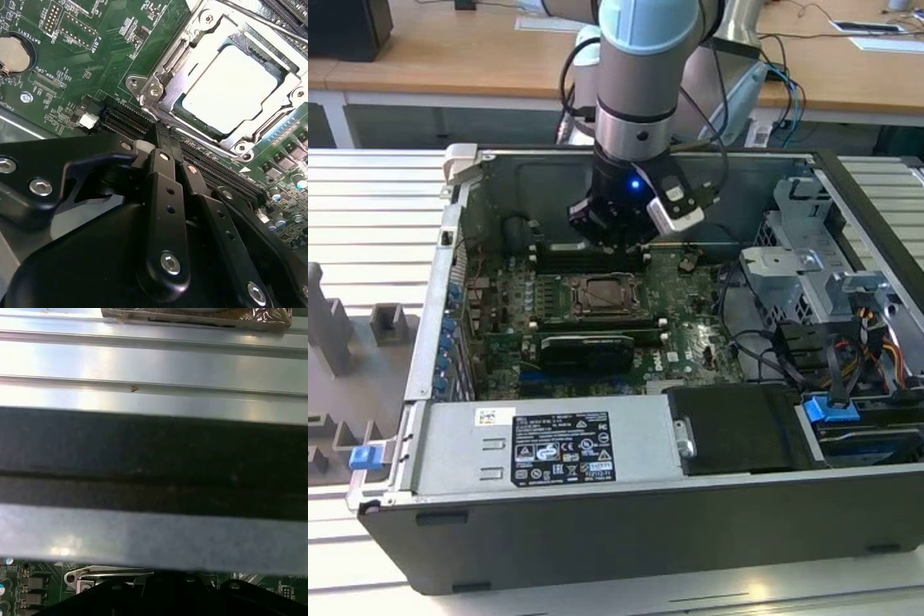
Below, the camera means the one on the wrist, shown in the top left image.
- the surface at x=153, y=78 camera depth (millimetres): 145
- the cpu cover at x=180, y=61 depth (from camera) (millimetres): 138
- dist the cpu cover at x=180, y=61 to the thin silvery lever at x=274, y=26 (millimetres): 50
- the thin silvery lever at x=274, y=26 depth value (millimetres): 131
- the round coin battery at x=11, y=53 distance from lens (millimetres): 137
- d_depth(the surface at x=4, y=113, the surface at x=190, y=71) (millimetres): 22
- distant one of the green motherboard at x=68, y=71, the surface at x=140, y=283: green motherboard at x=68, y=71
- the surface at x=90, y=36/the surface at x=238, y=150 closer to camera: surface at x=90, y=36
